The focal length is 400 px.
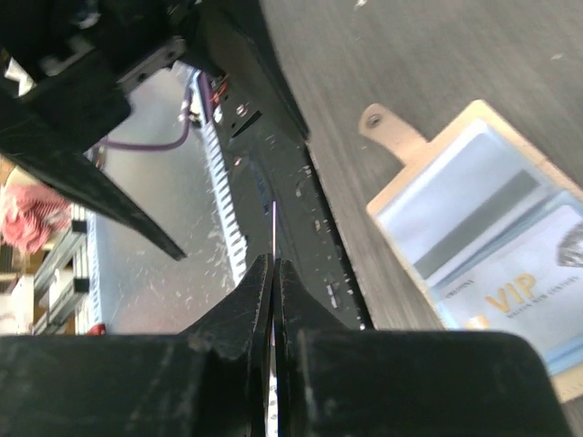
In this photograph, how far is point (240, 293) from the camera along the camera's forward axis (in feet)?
0.335

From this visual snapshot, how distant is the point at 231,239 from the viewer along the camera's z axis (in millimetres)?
405

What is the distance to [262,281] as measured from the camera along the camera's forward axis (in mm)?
111

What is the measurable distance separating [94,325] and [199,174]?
1.159 feet

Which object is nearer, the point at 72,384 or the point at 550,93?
the point at 72,384

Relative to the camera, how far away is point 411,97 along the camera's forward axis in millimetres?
284

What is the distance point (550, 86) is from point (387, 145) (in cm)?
9.8

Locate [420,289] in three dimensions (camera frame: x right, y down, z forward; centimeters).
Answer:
(8.2, 4.5, 25.4)

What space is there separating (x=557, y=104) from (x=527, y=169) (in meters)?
0.039

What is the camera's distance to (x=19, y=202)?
142.3 cm

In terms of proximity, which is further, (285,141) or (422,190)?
(285,141)

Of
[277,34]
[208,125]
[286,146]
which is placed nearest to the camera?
[286,146]

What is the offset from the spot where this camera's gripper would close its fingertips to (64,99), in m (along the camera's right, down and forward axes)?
(-0.093, -0.070, 0.020)

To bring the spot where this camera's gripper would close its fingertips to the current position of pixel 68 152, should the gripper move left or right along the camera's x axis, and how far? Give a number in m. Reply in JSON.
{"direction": "left", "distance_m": 0.079}

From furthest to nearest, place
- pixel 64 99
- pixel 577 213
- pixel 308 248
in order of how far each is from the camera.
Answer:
pixel 308 248 → pixel 577 213 → pixel 64 99

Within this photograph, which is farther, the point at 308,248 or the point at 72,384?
the point at 308,248

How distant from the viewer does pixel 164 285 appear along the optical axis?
489 mm

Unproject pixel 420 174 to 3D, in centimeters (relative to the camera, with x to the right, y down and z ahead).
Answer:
(8.6, -3.0, 26.6)

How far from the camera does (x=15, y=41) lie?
15.1 centimetres

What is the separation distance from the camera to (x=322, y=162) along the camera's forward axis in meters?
0.335

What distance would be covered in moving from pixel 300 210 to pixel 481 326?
0.171 m

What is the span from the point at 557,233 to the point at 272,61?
0.169 metres

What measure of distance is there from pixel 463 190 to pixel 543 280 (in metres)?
0.067

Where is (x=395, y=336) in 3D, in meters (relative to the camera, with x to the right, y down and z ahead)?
(0.009, 0.010, 0.034)

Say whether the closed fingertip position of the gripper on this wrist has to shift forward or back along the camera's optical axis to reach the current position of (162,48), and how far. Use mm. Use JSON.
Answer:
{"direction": "forward", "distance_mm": 51}

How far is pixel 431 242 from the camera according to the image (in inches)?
9.93

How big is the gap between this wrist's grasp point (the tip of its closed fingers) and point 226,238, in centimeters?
27.0
